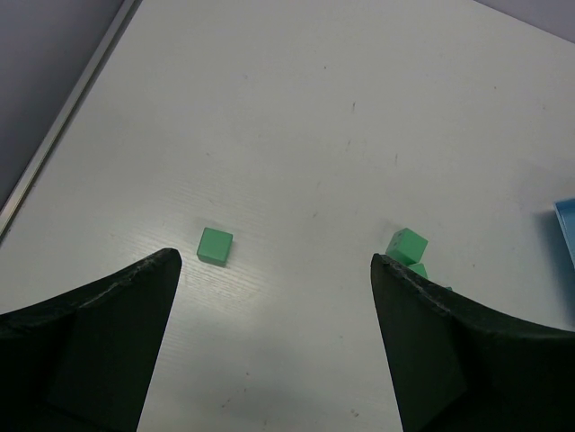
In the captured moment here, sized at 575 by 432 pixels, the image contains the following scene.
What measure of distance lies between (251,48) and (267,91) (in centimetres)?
6.4

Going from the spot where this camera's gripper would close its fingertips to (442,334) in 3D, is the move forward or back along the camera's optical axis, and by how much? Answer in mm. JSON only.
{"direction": "back", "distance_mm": 69}

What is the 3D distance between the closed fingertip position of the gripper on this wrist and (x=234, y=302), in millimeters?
232

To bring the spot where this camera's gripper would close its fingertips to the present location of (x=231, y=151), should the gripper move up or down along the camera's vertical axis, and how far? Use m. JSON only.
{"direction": "up", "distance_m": 0.094}

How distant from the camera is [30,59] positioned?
0.363 metres

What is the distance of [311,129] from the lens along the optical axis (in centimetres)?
43.1

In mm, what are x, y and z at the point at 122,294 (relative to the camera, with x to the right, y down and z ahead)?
(-47, 22, 101)

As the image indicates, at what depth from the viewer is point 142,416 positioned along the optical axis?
1.070 feet

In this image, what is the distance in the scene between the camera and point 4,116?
35.4cm

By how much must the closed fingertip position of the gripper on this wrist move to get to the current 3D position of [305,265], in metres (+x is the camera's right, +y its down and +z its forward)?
(0.026, 0.034, 0.239)

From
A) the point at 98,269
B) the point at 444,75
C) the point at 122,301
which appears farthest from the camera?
the point at 444,75

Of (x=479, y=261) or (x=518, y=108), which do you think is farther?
(x=518, y=108)

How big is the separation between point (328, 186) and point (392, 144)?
0.106 meters

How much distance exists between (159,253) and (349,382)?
301mm

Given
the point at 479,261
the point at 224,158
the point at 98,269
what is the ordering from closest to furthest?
the point at 98,269 → the point at 224,158 → the point at 479,261

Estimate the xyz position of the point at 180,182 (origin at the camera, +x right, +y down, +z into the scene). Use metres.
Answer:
(-0.118, -0.041, 0.386)

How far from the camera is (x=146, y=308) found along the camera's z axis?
4.62 inches

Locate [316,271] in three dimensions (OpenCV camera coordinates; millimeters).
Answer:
(32, 57, 389)

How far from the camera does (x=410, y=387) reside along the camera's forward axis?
10.1 centimetres

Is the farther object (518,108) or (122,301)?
(518,108)

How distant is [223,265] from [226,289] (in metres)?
0.025

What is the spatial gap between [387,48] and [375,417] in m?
0.459

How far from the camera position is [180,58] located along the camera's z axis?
0.423 m

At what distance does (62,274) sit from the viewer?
1.126 ft

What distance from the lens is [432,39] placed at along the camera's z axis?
0.503 m

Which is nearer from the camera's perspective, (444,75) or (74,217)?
(74,217)

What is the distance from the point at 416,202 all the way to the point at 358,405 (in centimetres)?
24.0
